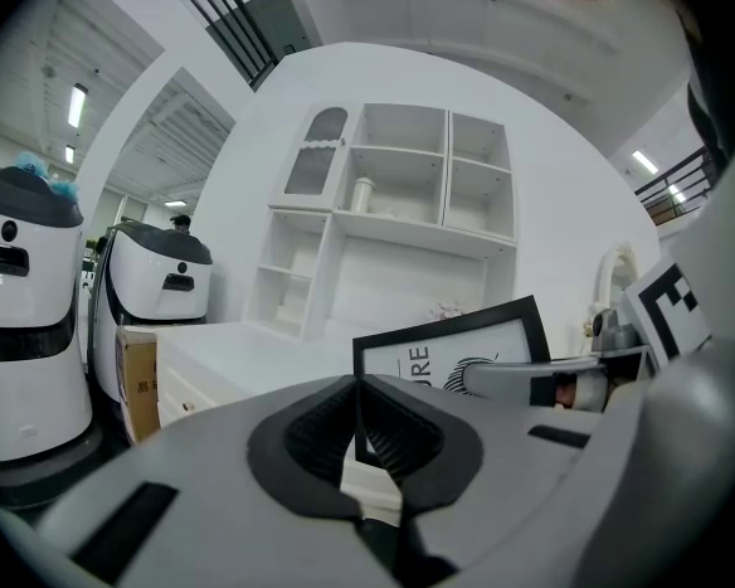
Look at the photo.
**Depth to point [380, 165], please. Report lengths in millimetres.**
755 mm.

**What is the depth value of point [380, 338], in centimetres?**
23.2 cm.

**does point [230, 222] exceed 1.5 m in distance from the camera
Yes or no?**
No.

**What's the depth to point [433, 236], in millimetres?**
681 mm.

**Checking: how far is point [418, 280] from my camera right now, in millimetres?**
861 mm.

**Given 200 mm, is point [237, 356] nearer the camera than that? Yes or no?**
No.

